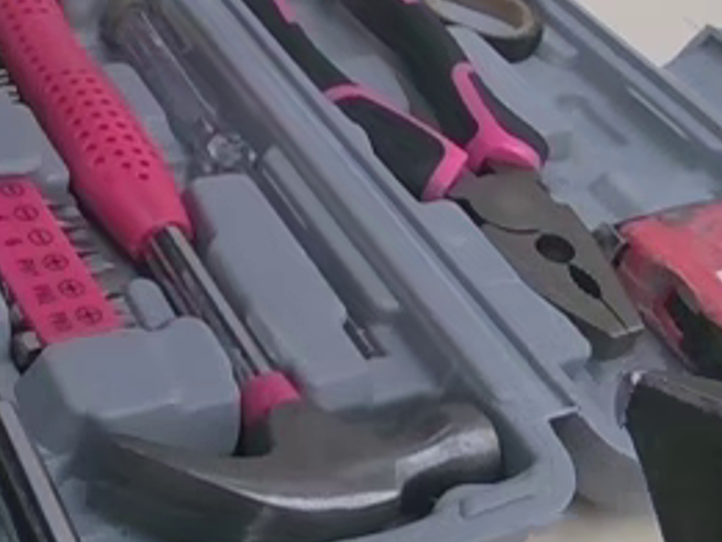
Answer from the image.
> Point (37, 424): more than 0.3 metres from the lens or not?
No
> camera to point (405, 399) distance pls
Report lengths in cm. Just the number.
20.8
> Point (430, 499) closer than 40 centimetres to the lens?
Yes
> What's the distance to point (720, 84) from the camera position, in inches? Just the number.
12.9
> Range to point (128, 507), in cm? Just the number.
17.7
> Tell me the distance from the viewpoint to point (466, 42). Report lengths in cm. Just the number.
31.7
